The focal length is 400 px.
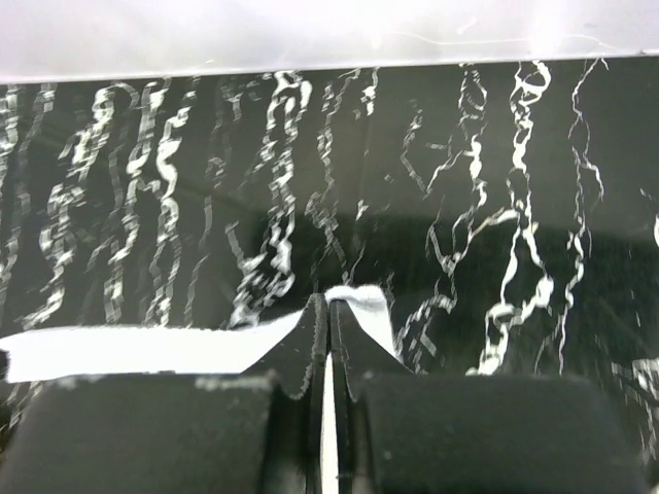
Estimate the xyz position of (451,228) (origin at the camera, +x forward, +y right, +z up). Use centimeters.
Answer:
(33.1, 9.7, 1.8)

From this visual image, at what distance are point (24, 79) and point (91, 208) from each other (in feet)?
0.69

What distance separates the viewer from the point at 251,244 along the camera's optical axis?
38.6 cm

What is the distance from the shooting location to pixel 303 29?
1.078 feet

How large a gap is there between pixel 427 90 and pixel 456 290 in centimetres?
17.4

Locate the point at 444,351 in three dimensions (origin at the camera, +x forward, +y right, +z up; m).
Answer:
(0.324, 0.089, -0.080)

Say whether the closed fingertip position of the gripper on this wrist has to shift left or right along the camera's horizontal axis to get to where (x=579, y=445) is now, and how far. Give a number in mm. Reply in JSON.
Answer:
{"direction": "right", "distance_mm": 20}

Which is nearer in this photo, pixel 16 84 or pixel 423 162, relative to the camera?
pixel 423 162

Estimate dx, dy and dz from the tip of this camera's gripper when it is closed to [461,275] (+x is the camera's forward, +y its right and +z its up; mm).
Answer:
(176, 105, 0)

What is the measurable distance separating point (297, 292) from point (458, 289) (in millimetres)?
141

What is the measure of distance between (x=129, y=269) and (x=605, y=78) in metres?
0.47

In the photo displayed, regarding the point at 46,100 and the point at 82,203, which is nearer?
the point at 82,203

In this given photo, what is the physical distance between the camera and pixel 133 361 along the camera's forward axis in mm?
418

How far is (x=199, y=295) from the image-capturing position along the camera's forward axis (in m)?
0.40

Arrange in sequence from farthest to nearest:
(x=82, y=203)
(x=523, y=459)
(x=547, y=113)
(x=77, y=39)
(x=82, y=203), (x=77, y=39), (x=547, y=113), (x=523, y=459)

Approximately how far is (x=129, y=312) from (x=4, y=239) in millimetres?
219

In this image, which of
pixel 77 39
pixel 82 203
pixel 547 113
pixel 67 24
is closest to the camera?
pixel 547 113

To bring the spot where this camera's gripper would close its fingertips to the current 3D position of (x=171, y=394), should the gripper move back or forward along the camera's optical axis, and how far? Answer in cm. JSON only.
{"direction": "back", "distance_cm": 11.6}

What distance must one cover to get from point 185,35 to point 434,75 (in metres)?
0.22

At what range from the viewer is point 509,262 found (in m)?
0.32

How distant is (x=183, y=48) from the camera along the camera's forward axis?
1.258 feet

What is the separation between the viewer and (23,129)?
0.50m

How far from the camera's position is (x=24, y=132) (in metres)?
0.50

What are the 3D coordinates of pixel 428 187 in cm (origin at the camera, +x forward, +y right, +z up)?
(33.9, 8.0, 5.4)

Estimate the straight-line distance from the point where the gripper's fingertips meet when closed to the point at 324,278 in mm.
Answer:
212

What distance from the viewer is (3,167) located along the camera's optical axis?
1.664ft

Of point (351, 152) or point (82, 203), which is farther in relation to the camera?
point (82, 203)
